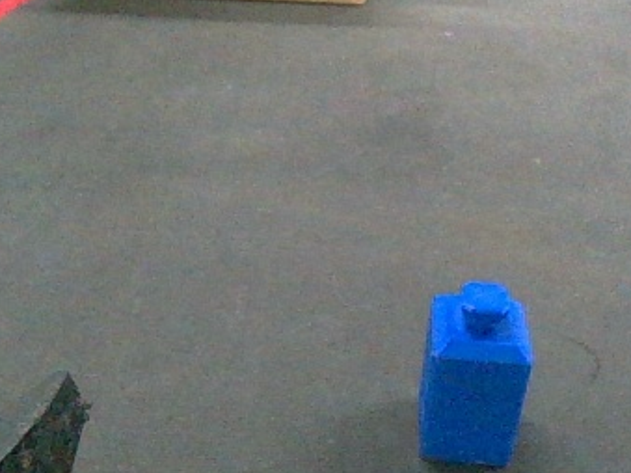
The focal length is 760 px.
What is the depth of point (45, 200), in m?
0.586
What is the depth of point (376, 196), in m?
0.612
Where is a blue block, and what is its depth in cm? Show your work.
Position in the image: (479, 362)
Edges: (423, 367), (528, 380)
Size in pixels = √((528 - 423)² + (380 - 367)²) = 106 px
Physical size ≈ 4.8 cm
Distance from the camera = focal length · physical size / size in pixels = 760 · 4.8 / 106 = 34.4 cm
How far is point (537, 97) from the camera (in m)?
0.832
